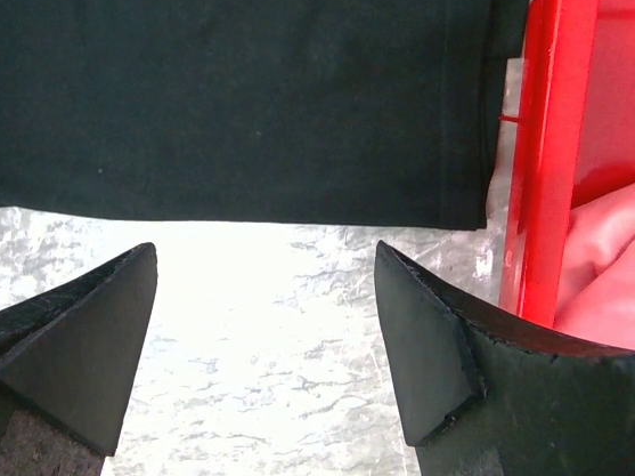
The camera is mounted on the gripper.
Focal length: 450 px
Prompt: How far away does the black cloth near (x=296, y=75) sit from the point where this was shot? Reply in plain English.
Response: The black cloth near (x=296, y=75) sits about 0.239 m away.

Prompt: Please find the distance between the red plastic bin near (x=575, y=139) and the gripper's fingertips. Reply in plain English.
Response: 0.116 m away.

Prompt: Should the TCP slide left or right to align with the black cloth near (x=296, y=75)? Reply in plain English.
Response: Pretty sure it's right.

